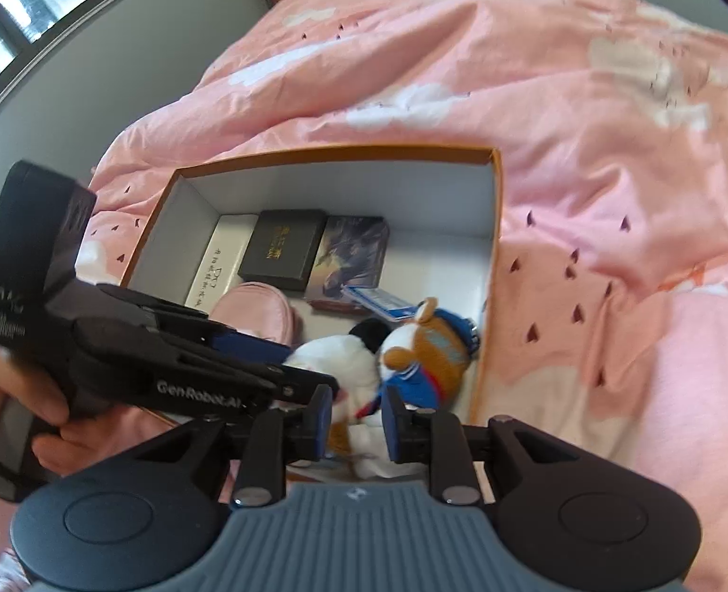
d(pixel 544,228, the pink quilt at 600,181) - 0.075 m.
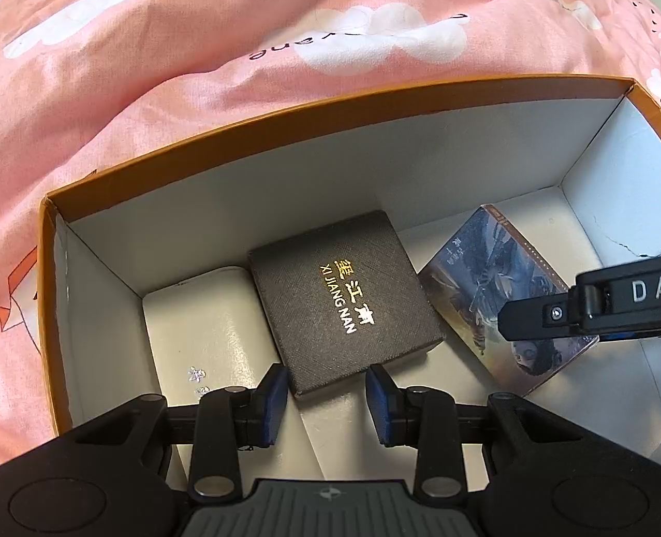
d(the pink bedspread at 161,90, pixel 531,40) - 0.284 m.
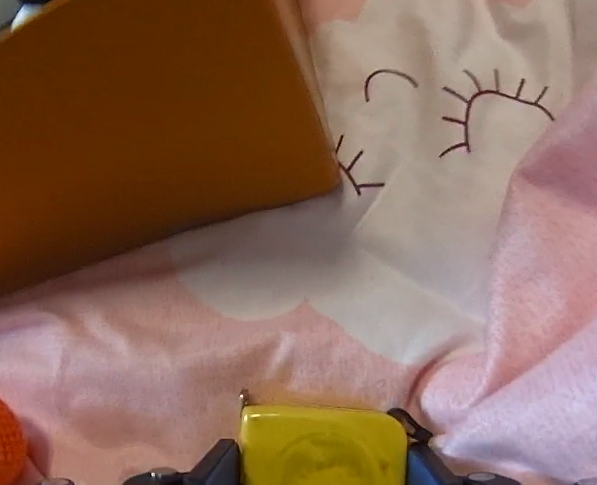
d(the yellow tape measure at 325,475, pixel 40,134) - 0.134 m.
